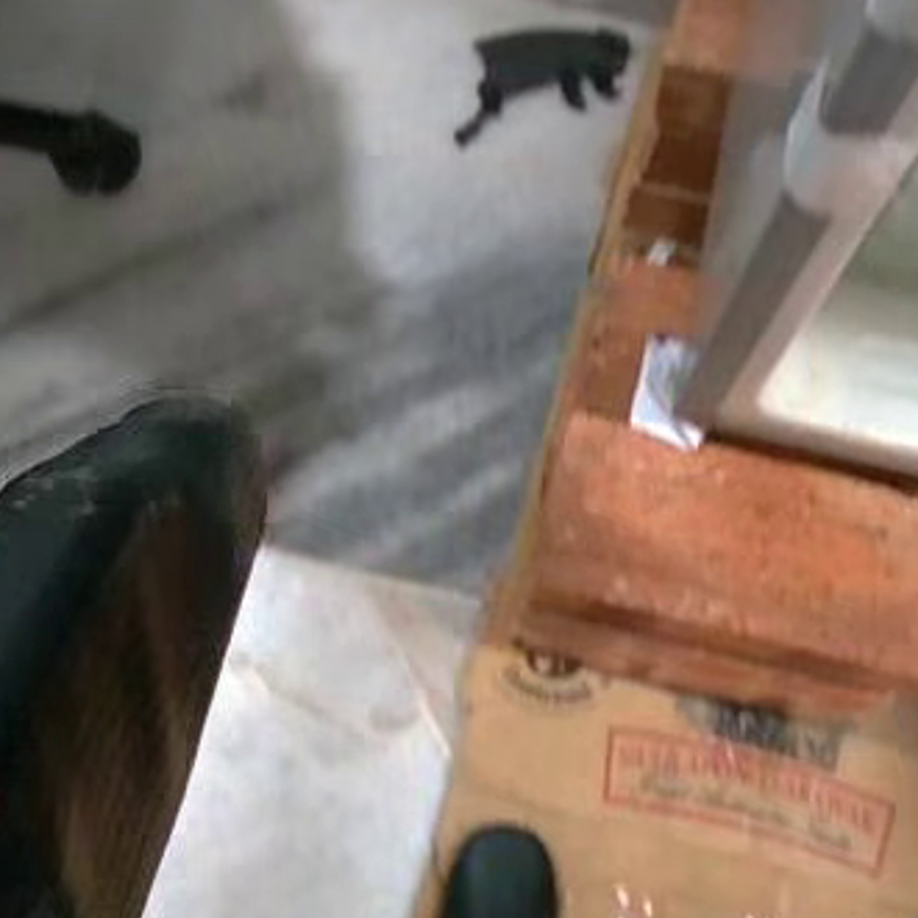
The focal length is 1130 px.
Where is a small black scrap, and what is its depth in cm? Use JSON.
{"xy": [538, 57], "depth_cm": 86.2}
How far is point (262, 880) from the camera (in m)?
0.65
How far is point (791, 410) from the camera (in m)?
0.51
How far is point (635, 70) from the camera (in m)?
0.87
